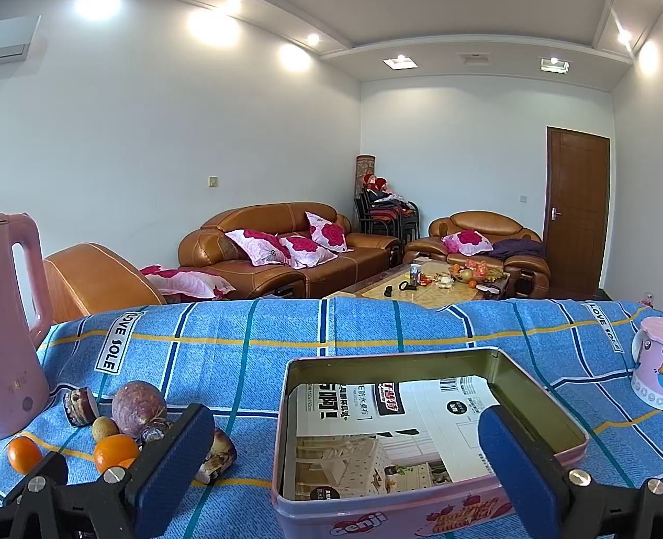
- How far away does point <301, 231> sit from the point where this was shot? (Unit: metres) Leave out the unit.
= 3.04
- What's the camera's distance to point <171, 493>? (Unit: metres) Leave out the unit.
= 0.06
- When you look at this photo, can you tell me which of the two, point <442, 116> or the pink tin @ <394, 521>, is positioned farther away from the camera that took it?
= point <442, 116>
